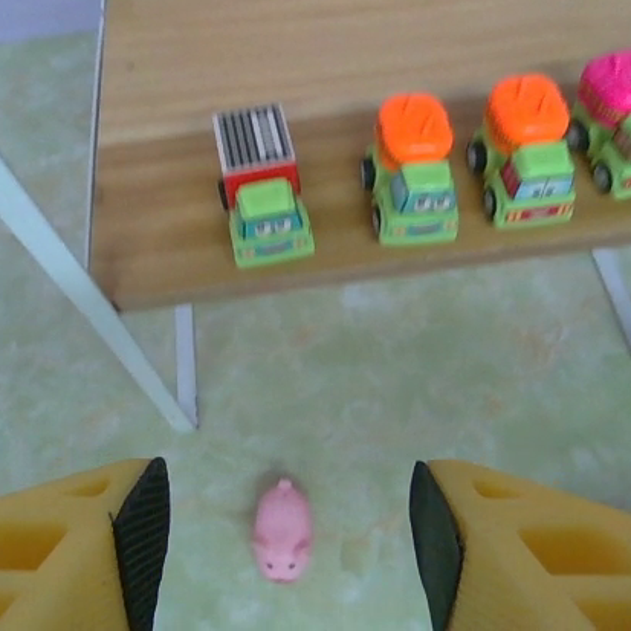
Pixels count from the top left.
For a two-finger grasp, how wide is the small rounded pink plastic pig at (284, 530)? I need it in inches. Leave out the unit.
1.2
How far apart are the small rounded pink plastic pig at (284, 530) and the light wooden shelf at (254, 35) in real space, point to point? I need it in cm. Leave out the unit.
25.0
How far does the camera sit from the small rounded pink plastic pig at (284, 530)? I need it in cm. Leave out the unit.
30.7
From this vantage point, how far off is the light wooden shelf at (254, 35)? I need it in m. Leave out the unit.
0.294
